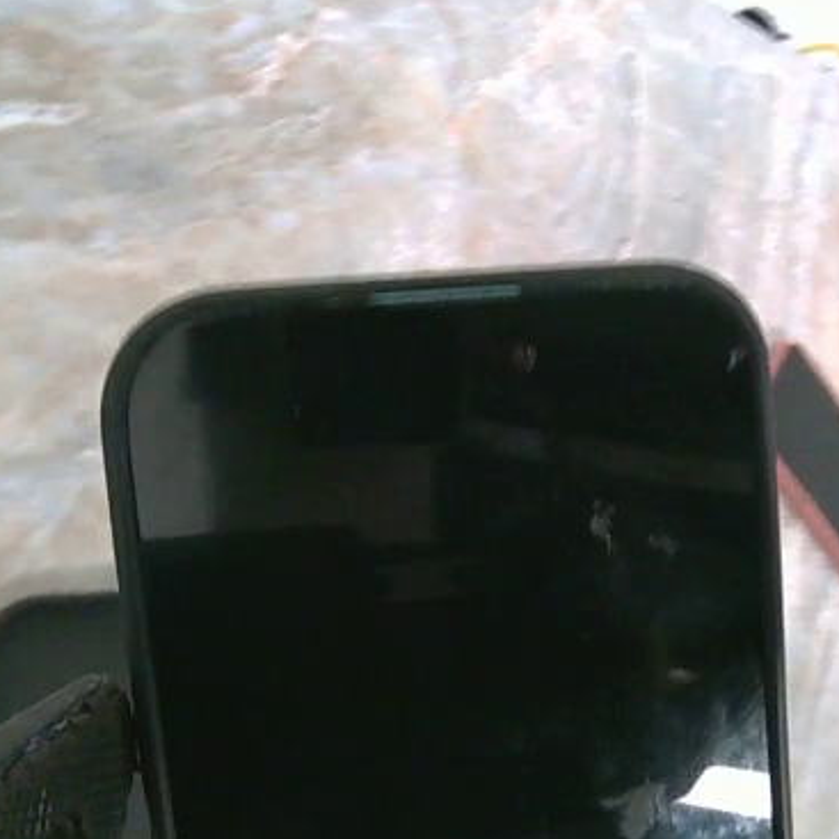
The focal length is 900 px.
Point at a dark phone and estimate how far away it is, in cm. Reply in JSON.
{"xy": [446, 547], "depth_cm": 9.9}
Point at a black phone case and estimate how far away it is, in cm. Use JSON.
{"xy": [341, 293], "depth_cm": 9.5}
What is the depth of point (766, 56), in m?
0.554
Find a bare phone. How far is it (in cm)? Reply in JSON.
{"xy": [837, 488], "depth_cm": 47.5}
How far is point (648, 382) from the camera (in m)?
0.102
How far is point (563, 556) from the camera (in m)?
0.102
